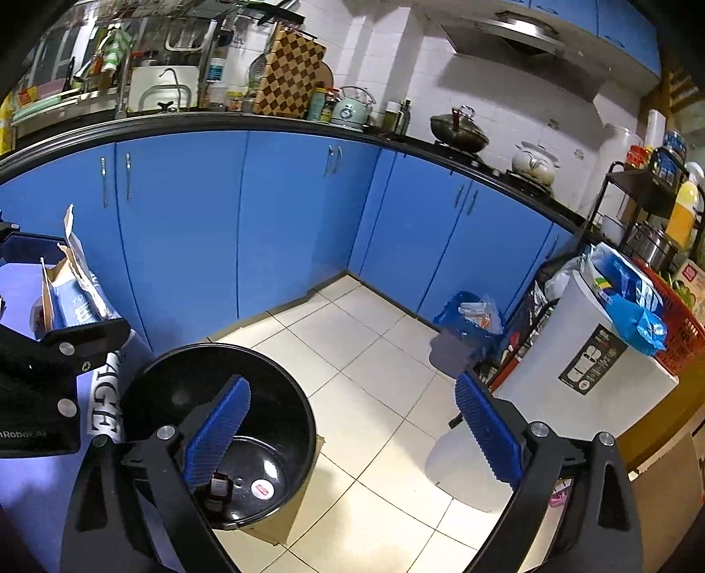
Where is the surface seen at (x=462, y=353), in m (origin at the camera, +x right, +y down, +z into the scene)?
(0.445, 0.217, 1.013)

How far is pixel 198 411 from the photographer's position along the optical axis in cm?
8.0

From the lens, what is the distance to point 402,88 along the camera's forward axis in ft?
4.331

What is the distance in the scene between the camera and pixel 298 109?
1.086 metres

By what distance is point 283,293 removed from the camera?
113.8cm

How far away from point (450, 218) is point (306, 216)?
1.978ft

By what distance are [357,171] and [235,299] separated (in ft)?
2.400

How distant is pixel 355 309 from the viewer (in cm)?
133.3

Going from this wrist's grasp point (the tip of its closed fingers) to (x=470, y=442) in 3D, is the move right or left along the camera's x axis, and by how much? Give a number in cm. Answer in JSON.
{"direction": "right", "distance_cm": 31.2}

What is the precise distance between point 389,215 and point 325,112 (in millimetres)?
749

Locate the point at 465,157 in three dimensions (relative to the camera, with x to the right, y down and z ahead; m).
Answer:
(0.578, -0.721, 1.154)

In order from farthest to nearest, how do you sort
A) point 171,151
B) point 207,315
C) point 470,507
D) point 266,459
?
point 207,315 > point 470,507 > point 171,151 > point 266,459

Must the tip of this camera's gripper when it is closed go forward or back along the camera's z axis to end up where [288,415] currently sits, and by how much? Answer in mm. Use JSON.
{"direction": "forward", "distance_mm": 187}

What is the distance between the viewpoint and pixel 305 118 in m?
1.214

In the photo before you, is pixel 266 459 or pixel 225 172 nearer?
pixel 266 459

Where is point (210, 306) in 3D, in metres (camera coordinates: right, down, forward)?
(-0.488, 0.026, 0.852)

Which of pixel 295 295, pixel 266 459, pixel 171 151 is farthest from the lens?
pixel 295 295

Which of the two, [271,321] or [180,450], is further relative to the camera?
[271,321]

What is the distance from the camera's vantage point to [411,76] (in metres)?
1.297

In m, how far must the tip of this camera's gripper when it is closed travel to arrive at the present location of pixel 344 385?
0.862

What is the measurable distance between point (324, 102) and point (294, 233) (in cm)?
89.6

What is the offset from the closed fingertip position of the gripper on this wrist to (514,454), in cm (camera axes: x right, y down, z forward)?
(4.7, 1.0, -6.9)

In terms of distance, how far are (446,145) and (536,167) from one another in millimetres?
487

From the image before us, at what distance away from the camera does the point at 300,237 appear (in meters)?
1.036

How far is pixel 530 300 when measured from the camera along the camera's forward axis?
31.03 inches

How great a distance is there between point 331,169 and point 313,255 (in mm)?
384

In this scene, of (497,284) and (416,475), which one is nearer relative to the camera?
(416,475)
